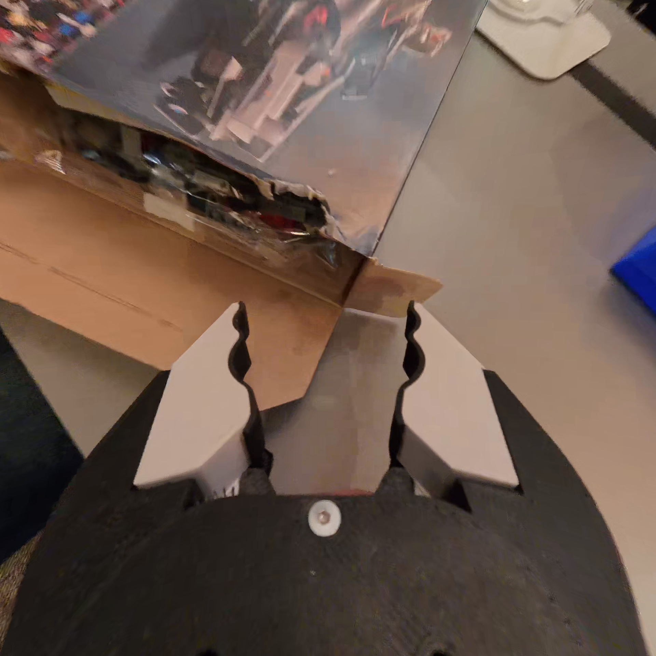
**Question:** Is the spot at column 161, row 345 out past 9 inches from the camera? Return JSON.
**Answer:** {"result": false}

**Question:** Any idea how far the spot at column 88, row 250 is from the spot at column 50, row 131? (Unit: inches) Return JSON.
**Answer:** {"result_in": 3.7}

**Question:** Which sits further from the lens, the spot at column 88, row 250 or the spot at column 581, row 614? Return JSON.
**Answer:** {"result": "spot at column 88, row 250"}

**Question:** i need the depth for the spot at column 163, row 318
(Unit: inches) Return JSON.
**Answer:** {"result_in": 7.0}

